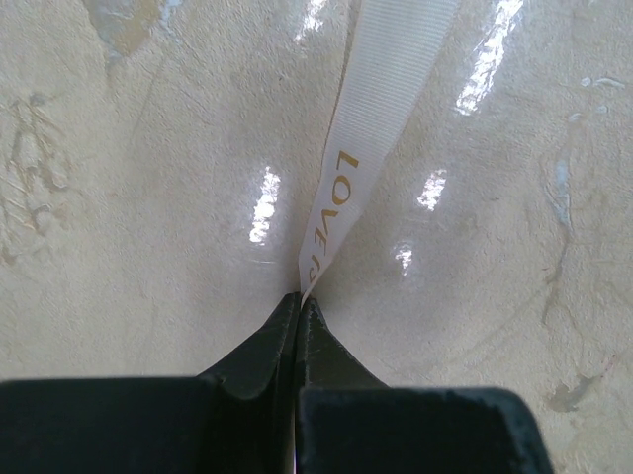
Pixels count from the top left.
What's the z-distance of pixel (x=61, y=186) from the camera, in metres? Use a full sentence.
From the lens, pixel (x=61, y=186) is about 0.138 m away.
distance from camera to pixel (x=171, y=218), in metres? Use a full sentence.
The z-distance from the camera to pixel (x=171, y=218) is 0.140 m.
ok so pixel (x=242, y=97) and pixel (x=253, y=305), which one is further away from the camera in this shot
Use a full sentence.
Comparing pixel (x=253, y=305) and pixel (x=242, y=97), the more distant object is pixel (x=253, y=305).
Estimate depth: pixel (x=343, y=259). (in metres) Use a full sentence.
Relative to the camera, pixel (x=343, y=259) sits at a depth of 0.141 m.
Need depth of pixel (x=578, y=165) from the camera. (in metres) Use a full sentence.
Looking through the camera, pixel (x=578, y=165) is about 0.121 m away.
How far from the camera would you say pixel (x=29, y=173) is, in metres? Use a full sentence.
Along the camera's viewing axis, pixel (x=29, y=173) is 0.137 m out.
